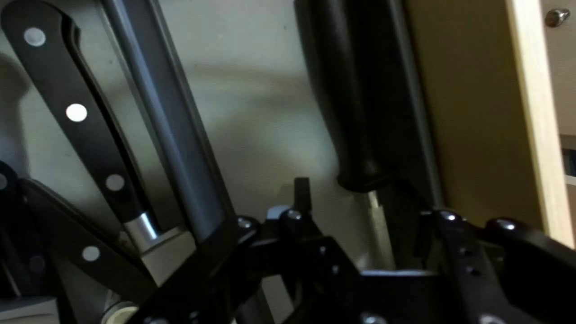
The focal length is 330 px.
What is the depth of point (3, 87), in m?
0.152
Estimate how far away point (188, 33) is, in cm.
16.7
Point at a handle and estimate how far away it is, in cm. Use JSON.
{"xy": [351, 90], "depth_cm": 16.7}
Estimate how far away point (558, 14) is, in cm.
56.9
